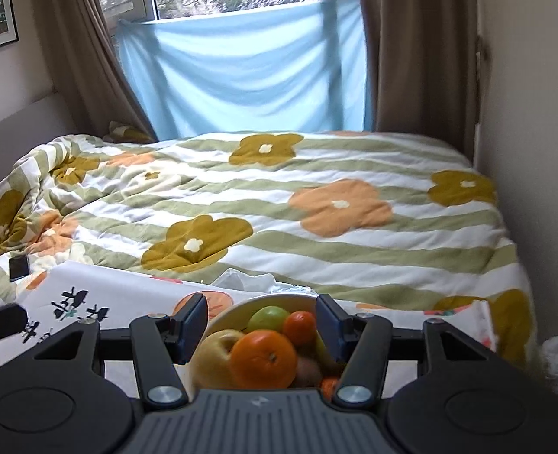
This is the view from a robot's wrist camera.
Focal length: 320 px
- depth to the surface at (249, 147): 126.8 cm.
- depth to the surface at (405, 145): 115.2 cm.
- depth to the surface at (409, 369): 29.7 cm.
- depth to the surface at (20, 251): 88.6 cm.
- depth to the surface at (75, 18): 121.7 cm.
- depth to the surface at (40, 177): 102.3 cm.
